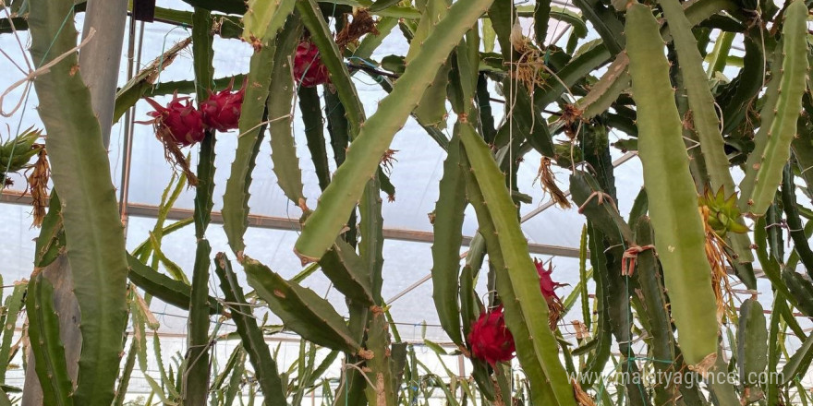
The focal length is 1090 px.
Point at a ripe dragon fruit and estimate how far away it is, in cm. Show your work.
Position in the image: (550, 292)
Endpoints: (540, 261), (555, 328)
Apparent span = sqrt((555 - 540)^2 + (328 - 261)^2) = 69 px
True span: about 11.0 cm
Depth = focal length * true span / apparent span = 1090 * 11.0 / 69 = 173.8 cm
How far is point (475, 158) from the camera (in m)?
1.496
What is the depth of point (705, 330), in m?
1.248
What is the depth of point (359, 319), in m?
1.549
